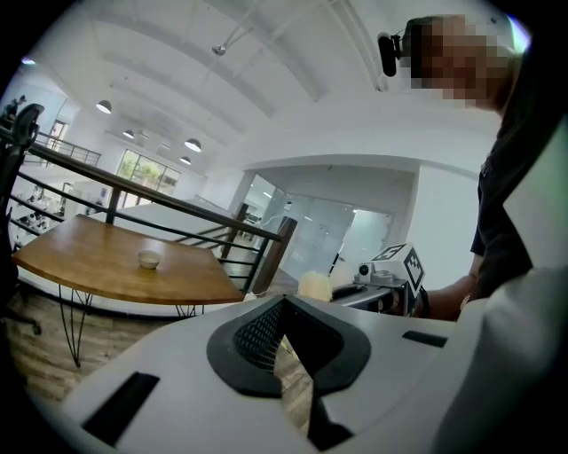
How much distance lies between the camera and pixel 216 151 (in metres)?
5.03

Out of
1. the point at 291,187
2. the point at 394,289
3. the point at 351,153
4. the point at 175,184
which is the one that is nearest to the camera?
the point at 394,289

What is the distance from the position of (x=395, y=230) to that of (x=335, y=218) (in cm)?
146.3

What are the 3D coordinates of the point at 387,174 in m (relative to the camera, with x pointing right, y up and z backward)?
(2.466, 1.255, -2.564)

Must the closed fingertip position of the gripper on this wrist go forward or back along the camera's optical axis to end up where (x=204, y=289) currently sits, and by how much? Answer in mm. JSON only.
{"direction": "forward", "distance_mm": 425}

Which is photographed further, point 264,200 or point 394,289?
point 264,200

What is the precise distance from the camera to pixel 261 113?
9.307 ft

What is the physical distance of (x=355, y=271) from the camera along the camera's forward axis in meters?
2.82

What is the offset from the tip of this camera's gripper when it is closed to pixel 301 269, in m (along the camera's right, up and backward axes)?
(0.526, -1.117, -3.547)

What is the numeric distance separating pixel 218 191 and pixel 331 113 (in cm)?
394.2

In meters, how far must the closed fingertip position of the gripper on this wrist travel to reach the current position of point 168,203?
1.08

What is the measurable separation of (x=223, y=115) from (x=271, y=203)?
3272 mm

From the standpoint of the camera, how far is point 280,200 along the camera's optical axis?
4.75m

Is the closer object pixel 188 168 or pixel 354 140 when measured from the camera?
pixel 354 140

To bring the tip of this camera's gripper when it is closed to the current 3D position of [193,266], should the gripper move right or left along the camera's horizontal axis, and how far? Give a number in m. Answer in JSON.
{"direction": "left", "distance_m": 0.514}

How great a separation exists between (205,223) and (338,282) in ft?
10.62

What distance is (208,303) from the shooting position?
18.57 inches

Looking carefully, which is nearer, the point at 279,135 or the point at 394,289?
the point at 394,289

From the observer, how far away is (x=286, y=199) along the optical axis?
4.67m

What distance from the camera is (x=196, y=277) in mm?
598

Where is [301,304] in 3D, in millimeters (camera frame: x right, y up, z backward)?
(14, -56, -89)

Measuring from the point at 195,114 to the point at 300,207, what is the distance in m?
4.71

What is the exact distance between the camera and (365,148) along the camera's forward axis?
118.9 centimetres

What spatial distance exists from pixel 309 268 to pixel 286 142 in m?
3.04

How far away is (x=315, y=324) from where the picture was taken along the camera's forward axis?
6.6 centimetres

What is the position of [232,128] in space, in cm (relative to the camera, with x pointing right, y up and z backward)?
(-158.4, 320.9, -360.7)

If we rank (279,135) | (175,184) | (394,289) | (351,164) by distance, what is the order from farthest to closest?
(175,184), (279,135), (351,164), (394,289)
